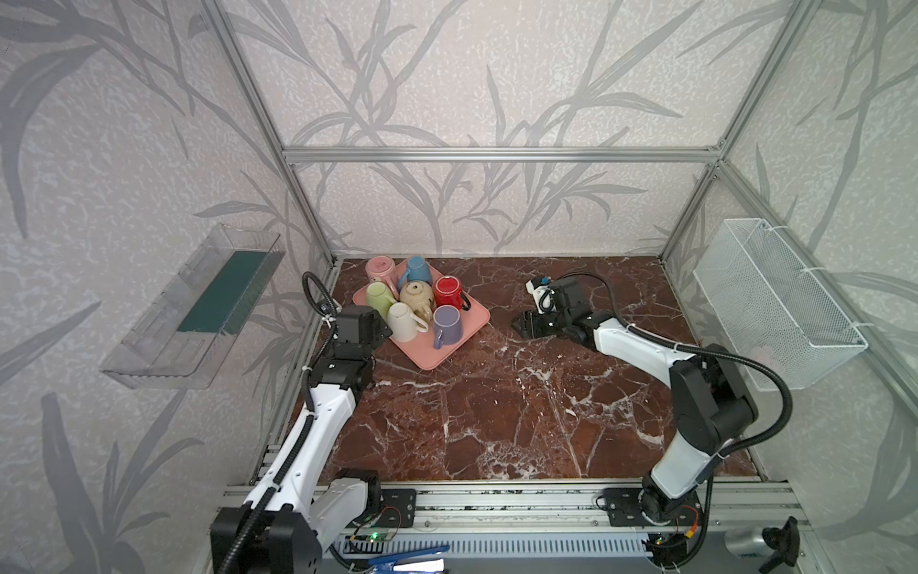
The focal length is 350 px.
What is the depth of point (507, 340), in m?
1.026
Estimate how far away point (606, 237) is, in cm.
123.8
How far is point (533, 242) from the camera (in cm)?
124.7
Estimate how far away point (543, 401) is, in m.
0.912
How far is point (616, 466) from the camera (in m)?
0.813
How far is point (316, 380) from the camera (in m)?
0.548
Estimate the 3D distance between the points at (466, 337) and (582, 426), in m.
0.387
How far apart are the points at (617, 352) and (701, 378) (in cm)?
16.3
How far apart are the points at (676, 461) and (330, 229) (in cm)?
114.1
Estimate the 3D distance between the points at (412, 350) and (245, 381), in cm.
40.6
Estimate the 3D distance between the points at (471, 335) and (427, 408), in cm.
23.8
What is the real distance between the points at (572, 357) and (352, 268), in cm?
78.7
